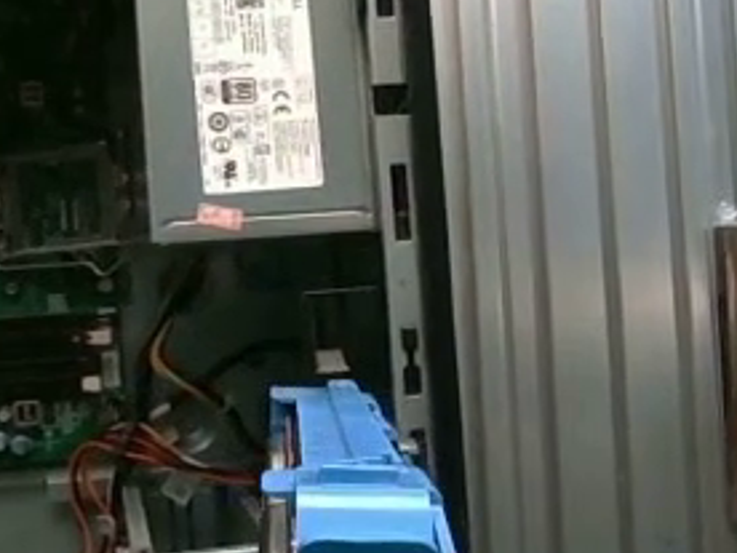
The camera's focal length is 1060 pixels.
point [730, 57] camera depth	24 inches
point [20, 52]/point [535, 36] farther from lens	point [535, 36]
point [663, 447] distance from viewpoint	23 inches
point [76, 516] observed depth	20 inches
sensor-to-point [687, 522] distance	23 inches
